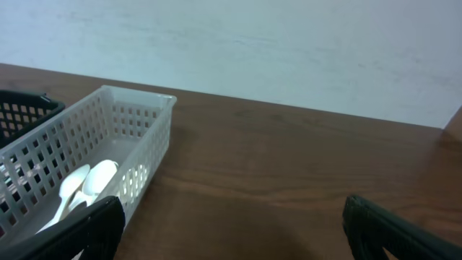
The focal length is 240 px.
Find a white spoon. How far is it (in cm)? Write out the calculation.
Position in the image: (102, 173)
Endpoints: (77, 205), (111, 160)
Apparent size = sqrt((111 - 77)^2 + (205 - 160)^2) = 56 px
Real size ≈ 6.6 cm
Distance from the camera = focal length * real size / apparent size = 240 * 6.6 / 56 = 28.3 cm
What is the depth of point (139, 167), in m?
0.275
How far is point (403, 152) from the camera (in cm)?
49.1
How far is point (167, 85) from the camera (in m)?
0.619
